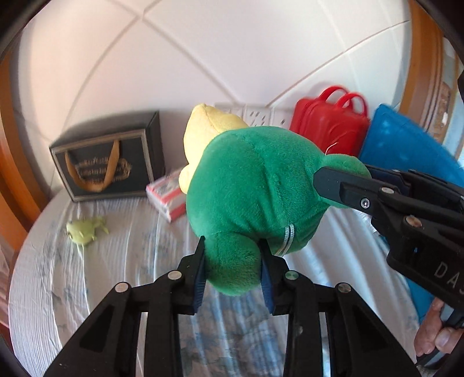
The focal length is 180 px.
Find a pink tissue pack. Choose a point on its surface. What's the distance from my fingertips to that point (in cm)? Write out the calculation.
Where the fingertips would meet: pixel (230, 243), depth: about 13.1 cm
Pink tissue pack: pixel (166, 199), depth: about 32.7 cm
Forward = object depth - fingertip depth = 32.7 - 13.1 = 19.6 cm
Right of the fingertips: about -12.2 cm
Down from the fingertips: about -2.9 cm
Distance = sqrt(forward^2 + right^2 + down^2) = sqrt(19.6^2 + (-12.2)^2 + (-2.9)^2) = 23.3 cm
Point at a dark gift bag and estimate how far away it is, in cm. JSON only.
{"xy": [107, 162], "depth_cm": 30.3}
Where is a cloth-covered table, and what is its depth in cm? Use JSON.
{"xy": [115, 261], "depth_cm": 26.5}
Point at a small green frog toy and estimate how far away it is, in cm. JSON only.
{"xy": [82, 232], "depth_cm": 24.8}
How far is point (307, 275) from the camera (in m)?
0.28
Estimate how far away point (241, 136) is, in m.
0.12
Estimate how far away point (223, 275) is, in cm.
9.5
